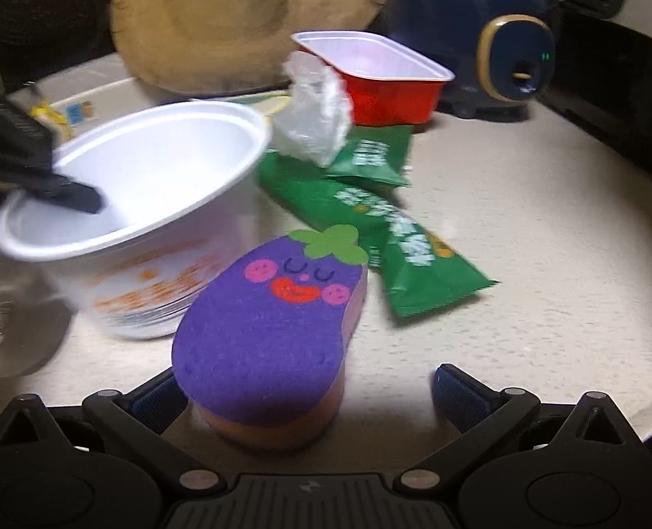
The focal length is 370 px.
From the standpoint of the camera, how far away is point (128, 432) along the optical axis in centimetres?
6.6

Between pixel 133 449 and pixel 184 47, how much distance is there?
510 millimetres

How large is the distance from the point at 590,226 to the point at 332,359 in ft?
0.80

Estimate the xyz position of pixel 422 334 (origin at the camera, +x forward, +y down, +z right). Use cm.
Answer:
(17.3, 3.3, 4.6)

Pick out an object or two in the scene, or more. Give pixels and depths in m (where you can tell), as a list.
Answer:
- purple eggplant-shaped sponge [265,322]: 0.130 m
- empty red tray [375,76]

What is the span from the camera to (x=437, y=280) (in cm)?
16.4

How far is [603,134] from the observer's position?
372 millimetres

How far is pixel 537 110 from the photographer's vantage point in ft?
1.48

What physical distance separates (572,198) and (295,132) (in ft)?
0.77

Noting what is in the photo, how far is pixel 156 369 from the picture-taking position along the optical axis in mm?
160

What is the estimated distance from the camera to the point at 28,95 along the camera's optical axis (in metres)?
0.44

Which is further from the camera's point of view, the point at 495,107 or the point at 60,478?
the point at 495,107

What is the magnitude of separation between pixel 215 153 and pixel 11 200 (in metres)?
0.12

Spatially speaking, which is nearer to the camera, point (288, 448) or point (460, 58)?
point (288, 448)

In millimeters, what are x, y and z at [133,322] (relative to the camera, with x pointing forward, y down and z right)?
(152, 25, -86)

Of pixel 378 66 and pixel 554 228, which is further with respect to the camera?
pixel 378 66

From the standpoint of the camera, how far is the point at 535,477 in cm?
5.0

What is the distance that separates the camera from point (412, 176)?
0.29 meters
